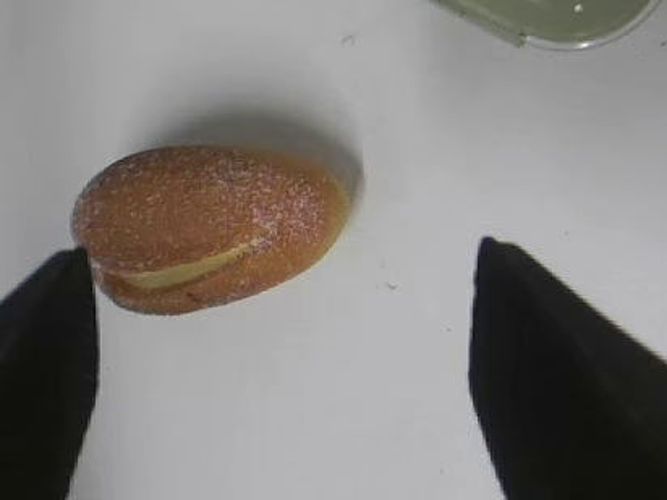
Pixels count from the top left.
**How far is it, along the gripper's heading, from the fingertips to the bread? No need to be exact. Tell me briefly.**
About 138 mm along the axis.

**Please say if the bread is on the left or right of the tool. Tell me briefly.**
Left.

